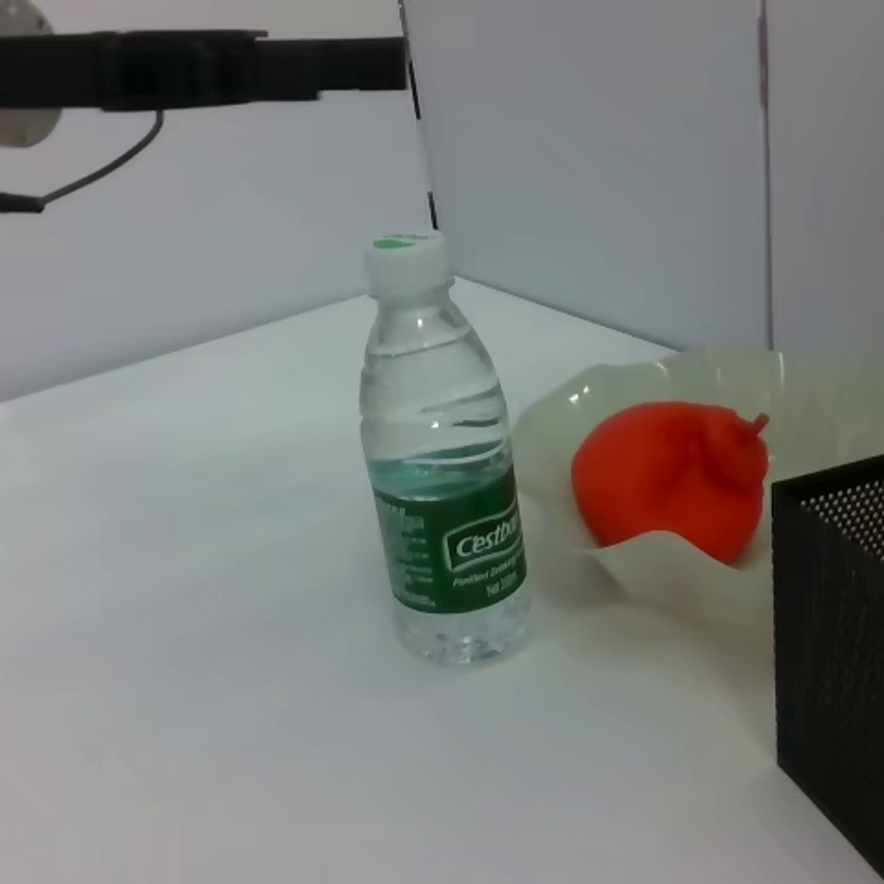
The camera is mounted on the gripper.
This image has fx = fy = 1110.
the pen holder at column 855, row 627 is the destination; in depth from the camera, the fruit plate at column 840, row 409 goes closer
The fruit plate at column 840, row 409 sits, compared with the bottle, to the right in the photo.
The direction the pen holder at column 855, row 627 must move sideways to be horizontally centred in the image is left.
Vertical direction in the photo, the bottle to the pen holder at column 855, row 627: down.
